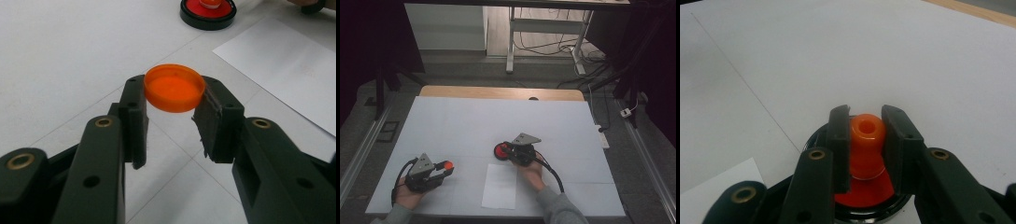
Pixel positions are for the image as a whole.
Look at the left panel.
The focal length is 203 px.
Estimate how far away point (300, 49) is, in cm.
22.6
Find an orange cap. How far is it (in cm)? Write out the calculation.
Location: (175, 87)
Opposite edges: (145, 88), (205, 88)
Size in pixels = 205 - 145 = 60 px
Physical size ~ 3.2 cm
Distance from the camera = focal length * physical size / size in pixels = 203 * 3.2 / 60 = 10.8 cm
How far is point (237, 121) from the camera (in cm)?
8.5
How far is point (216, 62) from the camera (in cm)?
21.3
